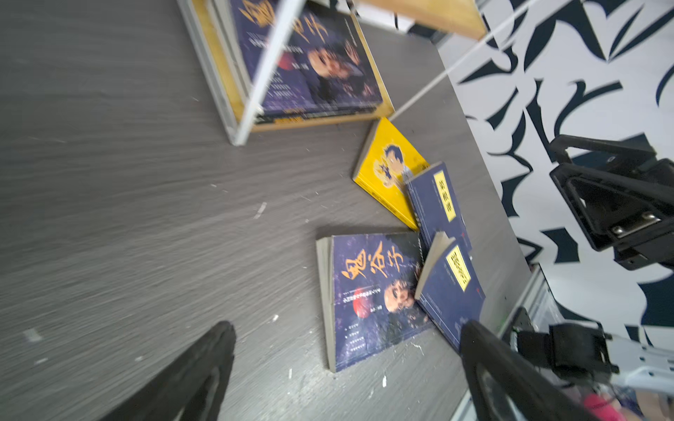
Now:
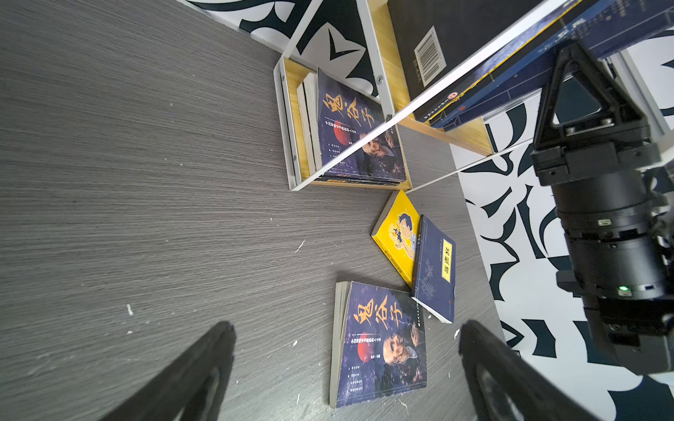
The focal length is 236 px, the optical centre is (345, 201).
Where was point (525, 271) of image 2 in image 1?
[540, 180]
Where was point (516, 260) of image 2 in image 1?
[529, 170]
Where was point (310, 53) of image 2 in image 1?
out of view
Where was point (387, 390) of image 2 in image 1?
[394, 339]
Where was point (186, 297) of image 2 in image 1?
[113, 302]
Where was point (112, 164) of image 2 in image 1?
out of view
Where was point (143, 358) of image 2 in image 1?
[69, 385]
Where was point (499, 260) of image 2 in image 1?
[510, 174]
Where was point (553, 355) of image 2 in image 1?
[576, 259]
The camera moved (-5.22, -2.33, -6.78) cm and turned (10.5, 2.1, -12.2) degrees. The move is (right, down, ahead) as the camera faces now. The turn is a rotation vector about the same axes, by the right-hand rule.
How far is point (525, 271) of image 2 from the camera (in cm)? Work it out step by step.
In image 1: (540, 180)
Lens distortion: small
With the camera's turn undone = (540, 180) rotated by (-10.5, -2.1, 12.2) degrees = (524, 263)
Shift in y = 263 - 271 = -8 px, too small to triangulate
Depth: about 74.6 cm
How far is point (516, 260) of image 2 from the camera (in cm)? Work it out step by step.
In image 1: (529, 170)
Lens distortion: small
With the camera's turn undone = (529, 170) rotated by (-10.5, -2.1, 12.2) degrees = (515, 251)
Shift in y = 251 - 260 = -9 px, too small to triangulate
Depth: about 76.5 cm
